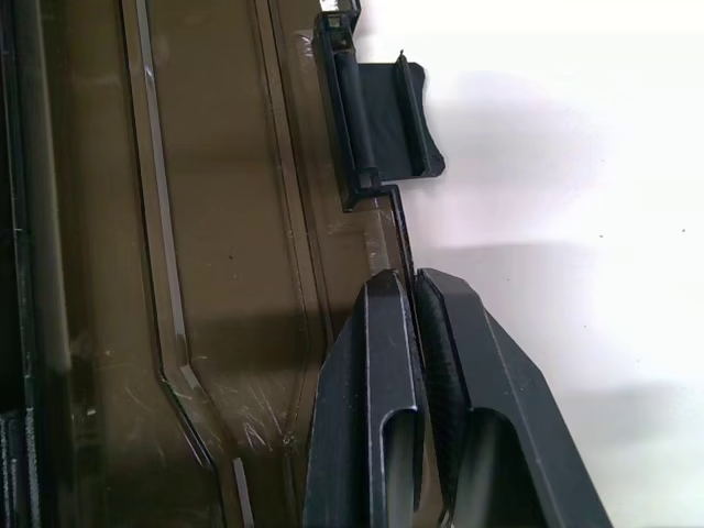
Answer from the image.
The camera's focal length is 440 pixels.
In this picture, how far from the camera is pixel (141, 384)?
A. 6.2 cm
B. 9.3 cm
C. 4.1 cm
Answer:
B. 9.3 cm
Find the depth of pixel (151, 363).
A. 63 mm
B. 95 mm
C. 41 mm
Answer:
B. 95 mm
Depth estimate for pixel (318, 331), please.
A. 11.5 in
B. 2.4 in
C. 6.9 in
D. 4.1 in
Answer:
D. 4.1 in
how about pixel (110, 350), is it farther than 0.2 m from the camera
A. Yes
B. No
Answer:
B. No
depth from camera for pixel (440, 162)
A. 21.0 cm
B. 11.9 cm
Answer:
B. 11.9 cm
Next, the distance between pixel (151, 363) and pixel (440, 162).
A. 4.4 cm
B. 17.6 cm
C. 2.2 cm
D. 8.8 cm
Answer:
D. 8.8 cm
